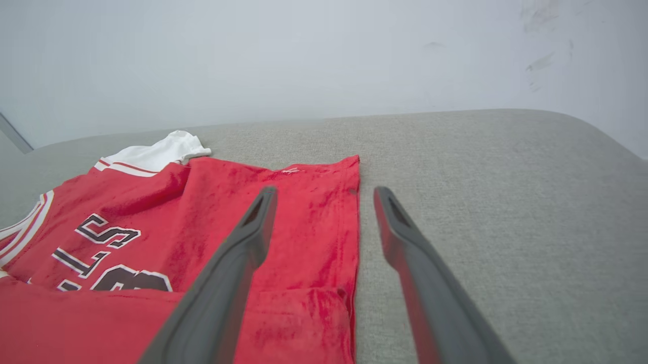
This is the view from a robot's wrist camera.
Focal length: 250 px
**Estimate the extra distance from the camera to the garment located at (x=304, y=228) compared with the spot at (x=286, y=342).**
Around 2.6 inches.

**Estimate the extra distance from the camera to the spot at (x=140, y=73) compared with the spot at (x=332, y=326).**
Around 17.1 inches.

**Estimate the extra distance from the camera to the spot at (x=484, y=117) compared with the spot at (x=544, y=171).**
Around 4.6 inches.

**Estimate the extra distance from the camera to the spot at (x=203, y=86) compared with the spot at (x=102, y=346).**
Around 16.8 inches.

